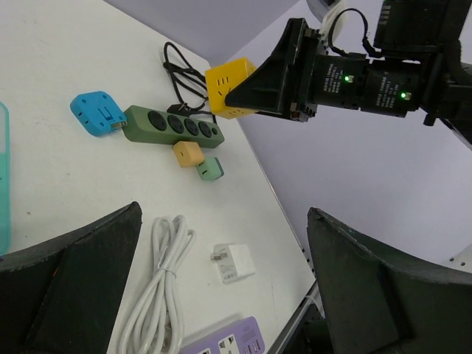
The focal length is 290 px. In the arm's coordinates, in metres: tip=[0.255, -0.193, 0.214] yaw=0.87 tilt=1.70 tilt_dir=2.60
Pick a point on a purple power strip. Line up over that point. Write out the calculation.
Purple power strip: pixel (241, 337)
Going straight down, the gripper lands at: (37, 323)
Offset right in the image ≈ 0.228 m
Offset up in the image ≈ 0.055 m (measured parallel to the ground, though from here the point appears below the landing spot)
Image right, in the arm's axes = (cos(yaw), sin(yaw)) = (cos(0.87), sin(0.87)) = (0.645, 0.764)
Image up, in the arm's axes = (-sin(yaw), cos(yaw)) = (-0.764, 0.645)
Move = offset right × image right + offset up × image up = 0.228 × (0.645, 0.764) + 0.055 × (-0.764, 0.645) = (0.105, 0.210) m
Goal = tip + move = (0.255, -0.193) + (0.105, 0.210) = (0.360, 0.017) m
Distance to move = √(0.105² + 0.210²) = 0.235 m
Lined up before the move (within 0.02 m)? 0.235 ≥ 0.02, so no
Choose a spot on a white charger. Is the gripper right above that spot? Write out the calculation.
White charger: pixel (233, 258)
Going straight down, the gripper lands at: (37, 323)
Offset right in the image ≈ 0.202 m
Offset up in the image ≈ 0.162 m
Image right, in the arm's axes = (cos(yaw), sin(yaw)) = (cos(0.87), sin(0.87)) = (0.645, 0.764)
Image up, in the arm's axes = (-sin(yaw), cos(yaw)) = (-0.764, 0.645)
Move = offset right × image right + offset up × image up = 0.202 × (0.645, 0.764) + 0.162 × (-0.764, 0.645) = (0.007, 0.259) m
Goal = tip + move = (0.255, -0.193) + (0.007, 0.259) = (0.262, 0.066) m
Distance to move = √(0.007² + 0.259²) = 0.259 m
Lined up (within 0.02 m)? 0.259 ≥ 0.02, so no
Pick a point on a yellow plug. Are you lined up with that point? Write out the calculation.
Yellow plug: pixel (187, 151)
Going straight down, the gripper lands at: (37, 323)
Offset right in the image ≈ 0.075 m
Offset up in the image ≈ 0.304 m
Image right, in the arm's axes = (cos(yaw), sin(yaw)) = (cos(0.87), sin(0.87)) = (0.645, 0.764)
Image up, in the arm's axes = (-sin(yaw), cos(yaw)) = (-0.764, 0.645)
Move = offset right × image right + offset up × image up = 0.075 × (0.645, 0.764) + 0.304 × (-0.764, 0.645) = (-0.184, 0.253) m
Goal = tip + move = (0.255, -0.193) + (-0.184, 0.253) = (0.071, 0.060) m
Distance to move = √((-0.184)² + 0.253²) = 0.313 m
Lined up (within 0.02 m)? 0.313 ≥ 0.02, so no
